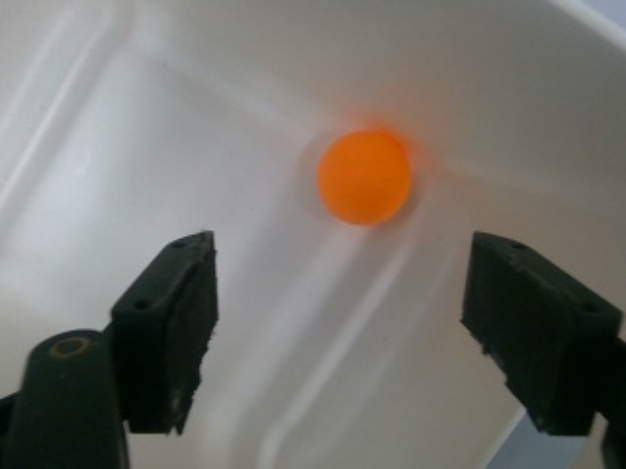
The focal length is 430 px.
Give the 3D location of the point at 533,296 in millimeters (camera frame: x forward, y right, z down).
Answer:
(82, 42, 12)

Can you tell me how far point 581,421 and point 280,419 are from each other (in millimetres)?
167

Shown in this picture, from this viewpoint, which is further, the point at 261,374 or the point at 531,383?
the point at 261,374

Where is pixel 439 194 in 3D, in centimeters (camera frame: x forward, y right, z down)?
(19.8, 5.8, -1.9)

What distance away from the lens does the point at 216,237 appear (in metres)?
0.214

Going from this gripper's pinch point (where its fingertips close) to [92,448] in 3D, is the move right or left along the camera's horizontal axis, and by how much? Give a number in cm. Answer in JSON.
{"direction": "left", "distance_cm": 3.3}

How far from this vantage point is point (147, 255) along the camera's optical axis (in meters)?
0.216

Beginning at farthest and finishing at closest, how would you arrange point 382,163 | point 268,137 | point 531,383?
1. point 268,137
2. point 382,163
3. point 531,383

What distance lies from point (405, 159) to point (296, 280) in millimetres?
80

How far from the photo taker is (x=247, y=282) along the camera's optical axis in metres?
0.214

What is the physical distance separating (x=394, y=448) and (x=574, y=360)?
175mm

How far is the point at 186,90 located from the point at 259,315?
118 millimetres

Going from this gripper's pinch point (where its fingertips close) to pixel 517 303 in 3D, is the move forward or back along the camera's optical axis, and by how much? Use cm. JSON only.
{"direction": "back", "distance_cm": 2.7}

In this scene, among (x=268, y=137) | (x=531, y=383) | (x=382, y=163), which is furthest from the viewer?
(x=268, y=137)

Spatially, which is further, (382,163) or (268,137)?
(268,137)

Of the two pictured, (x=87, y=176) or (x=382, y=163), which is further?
(x=87, y=176)

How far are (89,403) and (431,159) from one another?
0.168 m

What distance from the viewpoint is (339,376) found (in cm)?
21.5

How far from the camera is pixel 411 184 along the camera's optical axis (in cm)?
19.8

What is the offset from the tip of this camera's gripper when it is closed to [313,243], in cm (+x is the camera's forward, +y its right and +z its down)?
(9.6, -0.7, -0.3)

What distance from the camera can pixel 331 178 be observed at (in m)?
0.181

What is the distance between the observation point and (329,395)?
0.216m

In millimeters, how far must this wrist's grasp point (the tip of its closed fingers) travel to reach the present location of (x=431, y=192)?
101

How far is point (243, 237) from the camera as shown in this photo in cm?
21.3

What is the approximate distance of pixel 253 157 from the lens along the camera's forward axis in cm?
20.9

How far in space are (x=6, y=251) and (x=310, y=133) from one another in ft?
0.552

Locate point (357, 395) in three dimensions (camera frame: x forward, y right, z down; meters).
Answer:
(0.216, 0.022, 0.082)
